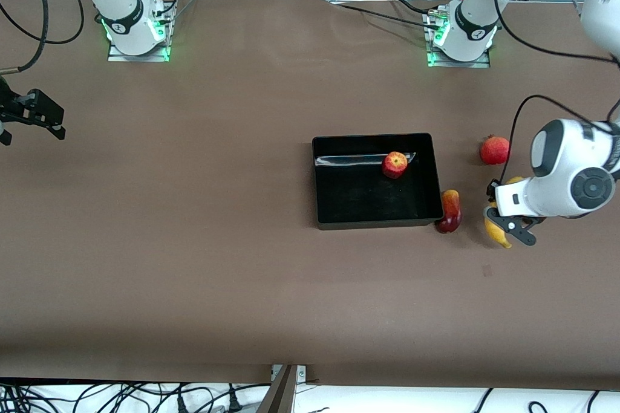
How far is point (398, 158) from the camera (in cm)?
107.5
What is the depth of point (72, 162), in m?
1.15
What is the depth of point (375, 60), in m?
1.26
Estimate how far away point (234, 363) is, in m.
0.97
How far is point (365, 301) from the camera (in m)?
1.02
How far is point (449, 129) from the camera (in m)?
1.18
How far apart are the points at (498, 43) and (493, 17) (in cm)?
18.2
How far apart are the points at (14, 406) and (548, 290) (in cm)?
134.5
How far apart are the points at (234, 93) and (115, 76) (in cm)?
38.4
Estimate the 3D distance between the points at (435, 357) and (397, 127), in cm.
64.1
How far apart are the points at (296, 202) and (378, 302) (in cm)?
34.4
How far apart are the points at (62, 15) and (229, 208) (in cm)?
89.2
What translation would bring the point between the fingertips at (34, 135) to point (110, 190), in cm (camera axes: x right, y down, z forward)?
-8.2, 8.6, 45.1
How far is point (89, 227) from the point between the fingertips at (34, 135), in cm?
46.9
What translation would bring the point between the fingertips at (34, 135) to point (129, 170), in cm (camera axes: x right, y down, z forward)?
-3.8, 2.9, 46.8
